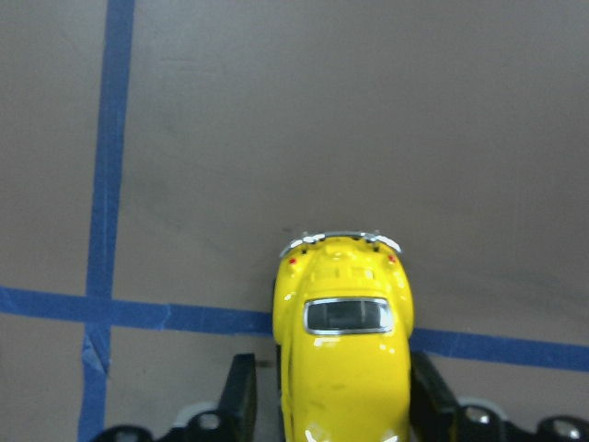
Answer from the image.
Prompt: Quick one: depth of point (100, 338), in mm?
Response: The camera is 162mm from point (100, 338).

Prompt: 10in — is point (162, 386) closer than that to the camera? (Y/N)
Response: Y

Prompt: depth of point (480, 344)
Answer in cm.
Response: I'd estimate 16cm.

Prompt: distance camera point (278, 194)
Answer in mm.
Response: It's 158mm away.

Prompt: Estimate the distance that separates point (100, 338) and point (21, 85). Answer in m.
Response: Roughly 0.10m in a straight line.

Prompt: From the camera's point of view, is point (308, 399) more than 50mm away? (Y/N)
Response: Y

